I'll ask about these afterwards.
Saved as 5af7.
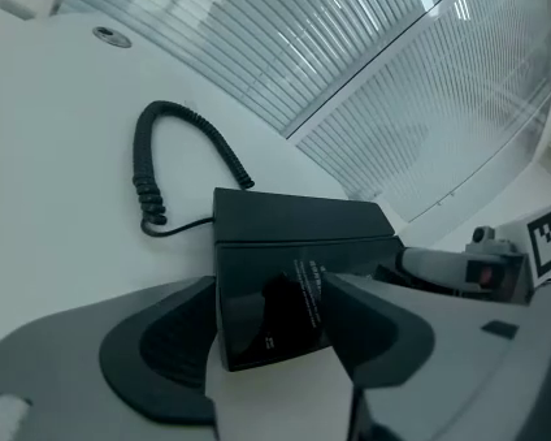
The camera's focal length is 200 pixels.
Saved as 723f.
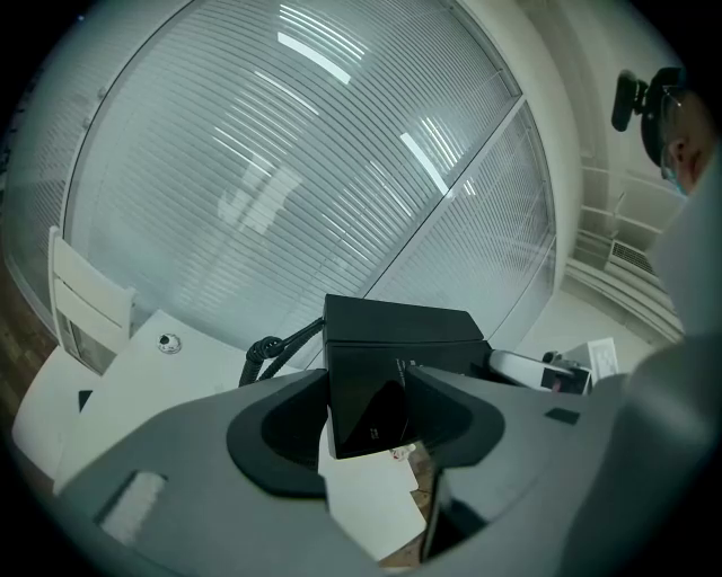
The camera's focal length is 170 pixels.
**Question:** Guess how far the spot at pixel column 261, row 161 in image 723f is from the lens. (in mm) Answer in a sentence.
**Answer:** The spot at pixel column 261, row 161 in image 723f sits about 309 mm away.

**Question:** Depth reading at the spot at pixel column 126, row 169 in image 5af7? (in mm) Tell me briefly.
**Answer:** Depth: 121 mm.

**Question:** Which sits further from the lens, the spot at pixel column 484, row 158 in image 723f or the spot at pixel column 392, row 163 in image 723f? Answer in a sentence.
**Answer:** The farther one is the spot at pixel column 484, row 158 in image 723f.

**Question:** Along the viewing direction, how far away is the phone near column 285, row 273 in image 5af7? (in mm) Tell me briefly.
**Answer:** Roughly 109 mm from the viewpoint.

